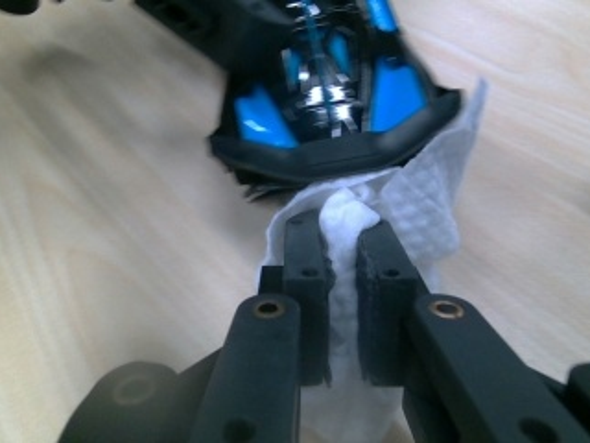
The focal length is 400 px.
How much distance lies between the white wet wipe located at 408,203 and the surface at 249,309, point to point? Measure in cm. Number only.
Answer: 4.5
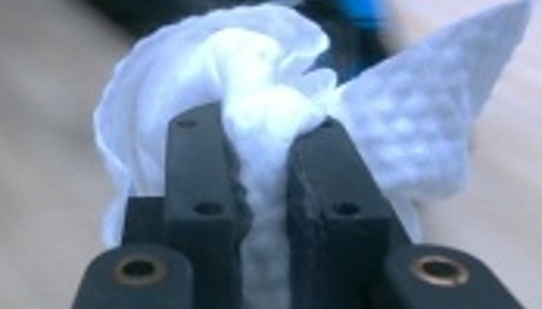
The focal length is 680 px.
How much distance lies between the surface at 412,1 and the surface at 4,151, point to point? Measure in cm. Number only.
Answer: 13.7
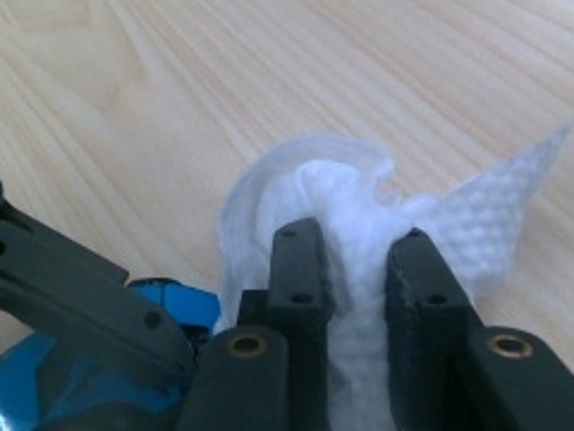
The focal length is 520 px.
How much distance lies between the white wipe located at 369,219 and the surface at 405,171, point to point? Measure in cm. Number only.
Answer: 6.7
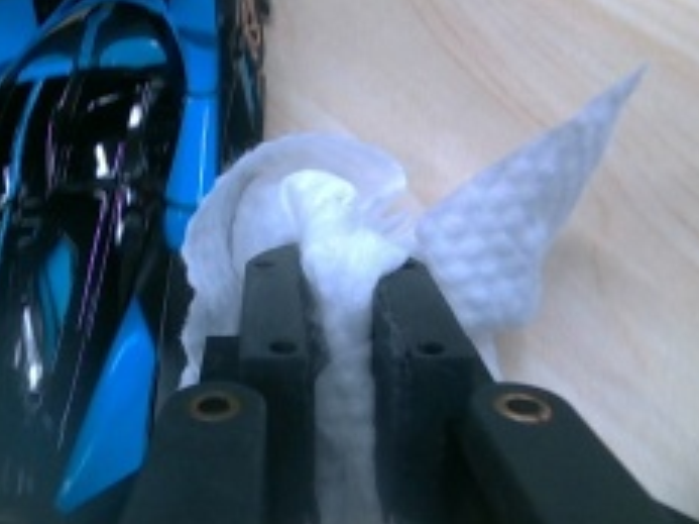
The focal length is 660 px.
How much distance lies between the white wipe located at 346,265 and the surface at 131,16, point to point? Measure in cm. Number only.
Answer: 8.6
